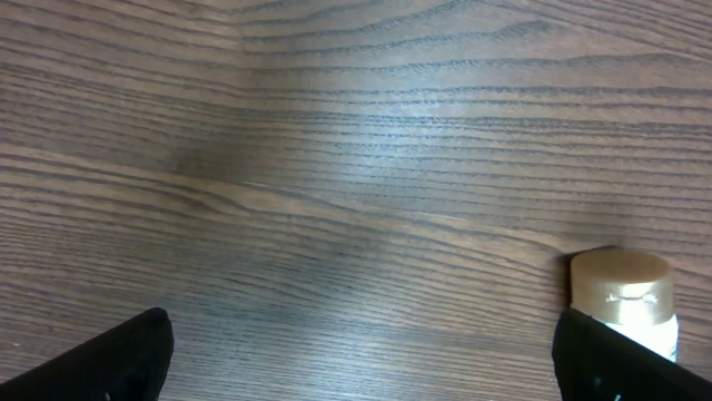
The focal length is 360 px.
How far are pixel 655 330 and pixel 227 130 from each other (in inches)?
10.42

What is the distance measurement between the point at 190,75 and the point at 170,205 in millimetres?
71

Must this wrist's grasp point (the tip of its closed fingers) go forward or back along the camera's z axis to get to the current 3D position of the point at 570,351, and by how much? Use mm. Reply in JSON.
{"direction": "back", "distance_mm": 18}

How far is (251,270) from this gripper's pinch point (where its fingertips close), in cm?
13.1

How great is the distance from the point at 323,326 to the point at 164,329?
14.2 cm

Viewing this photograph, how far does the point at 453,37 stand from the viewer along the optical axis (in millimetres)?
199

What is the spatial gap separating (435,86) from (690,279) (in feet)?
0.72

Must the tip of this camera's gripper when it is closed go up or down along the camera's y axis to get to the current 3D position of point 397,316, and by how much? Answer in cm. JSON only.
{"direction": "down", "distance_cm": 3.8}

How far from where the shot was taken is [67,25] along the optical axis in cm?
17.9

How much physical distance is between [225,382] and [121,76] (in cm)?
18.5

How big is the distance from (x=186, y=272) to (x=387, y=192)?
4.92 inches

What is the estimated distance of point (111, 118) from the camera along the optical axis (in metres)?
0.19

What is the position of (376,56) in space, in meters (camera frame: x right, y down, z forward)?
(0.010, -0.079, 0.197)

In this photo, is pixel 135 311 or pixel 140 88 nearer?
pixel 140 88

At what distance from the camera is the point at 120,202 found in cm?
19.6

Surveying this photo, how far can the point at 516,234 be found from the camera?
0.736 ft

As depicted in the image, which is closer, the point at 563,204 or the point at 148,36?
the point at 148,36

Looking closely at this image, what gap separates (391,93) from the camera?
0.20 metres

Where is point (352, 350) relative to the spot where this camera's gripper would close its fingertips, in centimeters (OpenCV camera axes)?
(-0.3, 6.0, 13.1)

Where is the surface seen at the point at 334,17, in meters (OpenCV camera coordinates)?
(-0.013, -0.098, 0.191)

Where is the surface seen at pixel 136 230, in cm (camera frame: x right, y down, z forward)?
(-12.4, 1.6, 20.0)

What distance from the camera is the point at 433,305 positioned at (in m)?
0.23

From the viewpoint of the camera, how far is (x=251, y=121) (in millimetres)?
196

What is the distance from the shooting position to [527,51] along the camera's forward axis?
0.672ft
